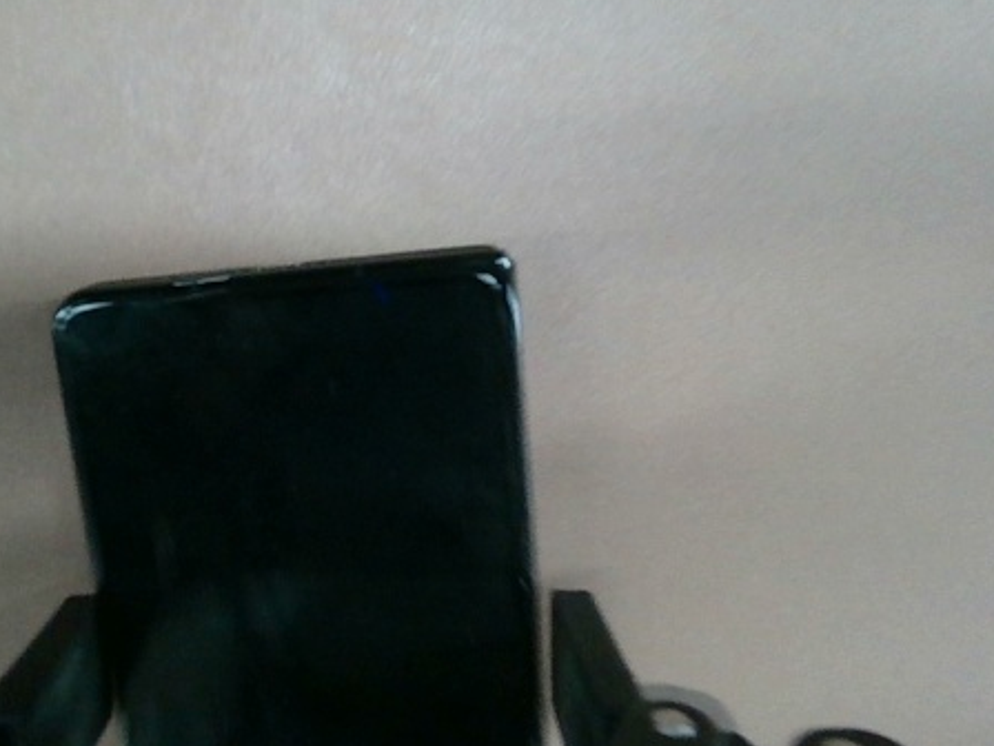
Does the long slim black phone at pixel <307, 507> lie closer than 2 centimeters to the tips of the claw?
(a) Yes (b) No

(b) No

